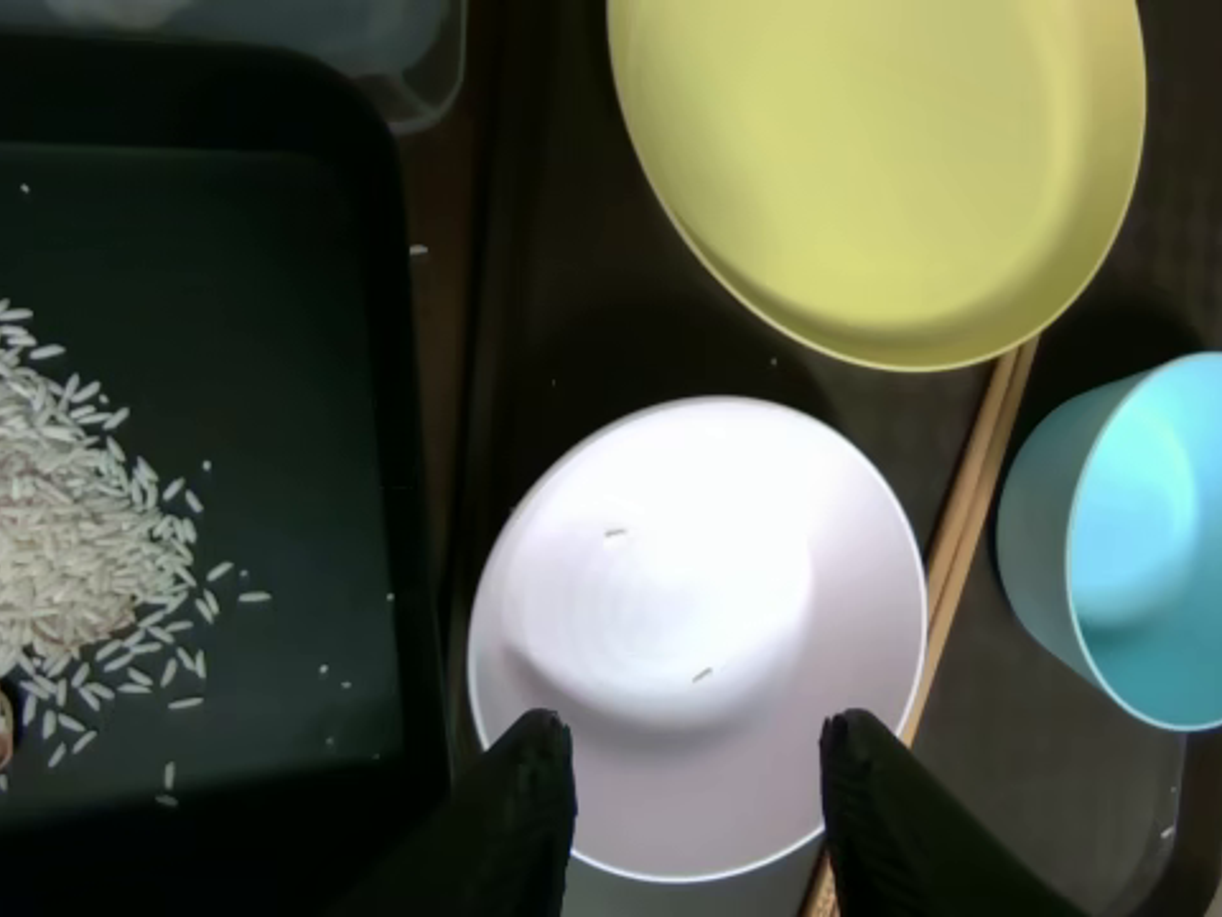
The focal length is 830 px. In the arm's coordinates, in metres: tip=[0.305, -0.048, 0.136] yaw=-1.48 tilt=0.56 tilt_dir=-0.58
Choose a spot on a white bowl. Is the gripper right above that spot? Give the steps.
White bowl: at (698, 615)
Going straight down, the gripper lands at: (515, 585)
Error right in the picture ≈ 0.059 m
Error up in the picture ≈ -0.015 m
Picture right, in the arm's axes = (cos(yaw), sin(yaw)) = (cos(-1.48), sin(-1.48)) = (0.091, -0.996)
Picture up, in the arm's axes = (-sin(yaw), cos(yaw)) = (0.996, 0.091)
Move = error right · picture right + error up · picture up = 0.059 · (0.091, -0.996) + (-0.015) · (0.996, 0.091) = (-0.010, -0.060) m
Goal = tip + move = (0.305, -0.048) + (-0.010, -0.060) = (0.295, -0.108) m
Distance to move = √((-0.010)² + (-0.060)²) = 0.061 m
Lined up (within 0.02 m)? 0.061 ≥ 0.02, so no
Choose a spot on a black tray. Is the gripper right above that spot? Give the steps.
Black tray: at (1101, 793)
Going straight down, the gripper lands at: (515, 585)
Error right in the picture ≈ 0.221 m
Error up in the picture ≈ -0.094 m
Picture right, in the arm's axes = (cos(yaw), sin(yaw)) = (cos(-1.48), sin(-1.48)) = (0.091, -0.996)
Picture up, in the arm's axes = (-sin(yaw), cos(yaw)) = (0.996, 0.091)
Move = error right · picture right + error up · picture up = 0.221 · (0.091, -0.996) + (-0.094) · (0.996, 0.091) = (-0.074, -0.229) m
Goal = tip + move = (0.305, -0.048) + (-0.074, -0.229) = (0.231, -0.277) m
Distance to move = √((-0.074)² + (-0.229)²) = 0.241 m
Lined up (within 0.02 m)? 0.241 ≥ 0.02, so no
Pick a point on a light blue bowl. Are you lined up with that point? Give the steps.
Light blue bowl: at (1169, 497)
Going straight down, the gripper lands at: (515, 585)
Error right in the picture ≈ 0.243 m
Error up in the picture ≈ 0.017 m
Picture right, in the arm's axes = (cos(yaw), sin(yaw)) = (cos(-1.48), sin(-1.48)) = (0.091, -0.996)
Picture up, in the arm's axes = (-sin(yaw), cos(yaw)) = (0.996, 0.091)
Move = error right · picture right + error up · picture up = 0.243 · (0.091, -0.996) + 0.017 · (0.996, 0.091) = (0.039, -0.240) m
Goal = tip + move = (0.305, -0.048) + (0.039, -0.240) = (0.344, -0.288) m
Distance to move = √(0.039² + (-0.240)²) = 0.243 m
Lined up (within 0.02 m)? 0.243 ≥ 0.02, so no
